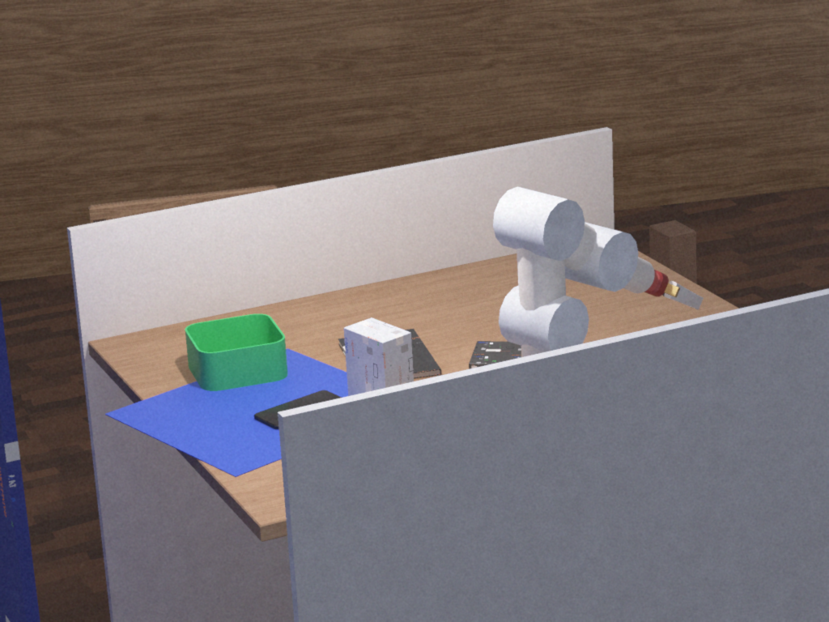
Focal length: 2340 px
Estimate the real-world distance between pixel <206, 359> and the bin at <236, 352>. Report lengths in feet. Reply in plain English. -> Close to 0.2 feet.
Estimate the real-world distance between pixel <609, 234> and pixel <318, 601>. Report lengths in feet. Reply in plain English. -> Close to 2.5 feet.
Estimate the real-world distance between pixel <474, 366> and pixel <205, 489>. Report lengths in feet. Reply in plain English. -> Close to 2.5 feet.
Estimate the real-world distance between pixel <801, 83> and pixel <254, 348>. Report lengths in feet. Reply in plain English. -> Close to 12.9 feet.
